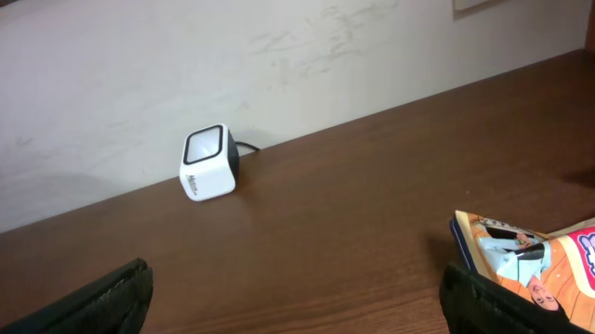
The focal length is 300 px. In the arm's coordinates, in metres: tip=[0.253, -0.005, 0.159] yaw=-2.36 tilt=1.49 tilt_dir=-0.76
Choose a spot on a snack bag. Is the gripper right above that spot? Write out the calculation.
Snack bag: pixel (540, 263)
Where the gripper would land: below the picture
Error right in the picture ~ 0.131 m
Error up in the picture ~ 0.076 m
Picture right, in the arm's axes = (cos(yaw), sin(yaw)) = (cos(-2.36), sin(-2.36)) = (-0.710, -0.704)
Picture up, in the arm's axes = (-sin(yaw), cos(yaw)) = (0.704, -0.710)
Move = error right * picture right + error up * picture up = 0.131 * (-0.710, -0.704) + 0.076 * (0.704, -0.710) = (-0.040, -0.146) m
Goal = tip + move = (0.253, -0.005) + (-0.040, -0.146) = (0.213, -0.151) m
Distance to move = sqrt((-0.040)**2 + (-0.146)**2) = 0.151 m
Lined up (within 0.02 m)? 0.151 >= 0.02, so no
